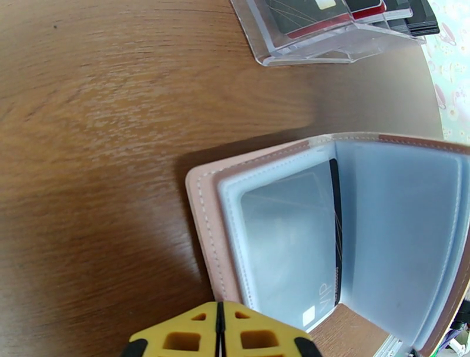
Input: does the small pink folding wallet fall within 4 cm of gripper tips
Output: No
